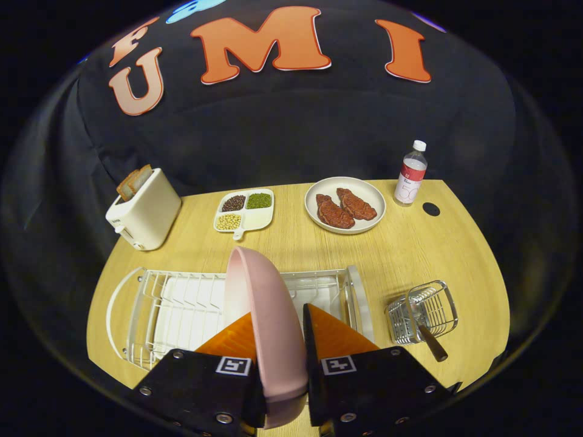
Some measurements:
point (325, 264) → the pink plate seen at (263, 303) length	28 cm
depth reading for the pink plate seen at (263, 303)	10 cm
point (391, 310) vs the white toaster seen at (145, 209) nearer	point (391, 310)
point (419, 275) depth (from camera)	31 cm
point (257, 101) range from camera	43 cm
